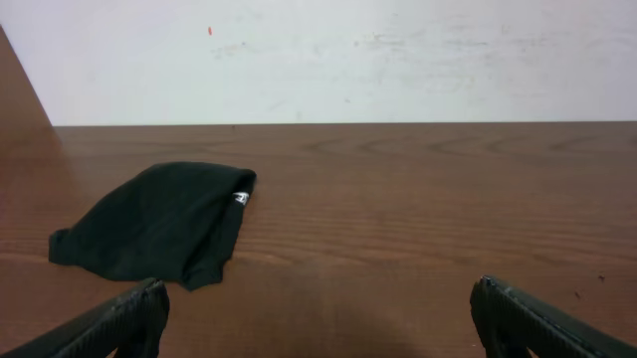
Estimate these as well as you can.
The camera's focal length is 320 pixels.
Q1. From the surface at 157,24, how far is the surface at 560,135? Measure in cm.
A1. 69.5 cm

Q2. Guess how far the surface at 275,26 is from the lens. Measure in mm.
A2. 512 mm

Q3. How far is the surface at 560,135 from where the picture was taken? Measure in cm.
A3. 54.4 cm

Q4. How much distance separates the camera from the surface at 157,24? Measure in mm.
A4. 518 mm

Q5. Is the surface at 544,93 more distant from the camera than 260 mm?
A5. Yes

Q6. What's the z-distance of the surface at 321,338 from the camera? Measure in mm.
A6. 252 mm

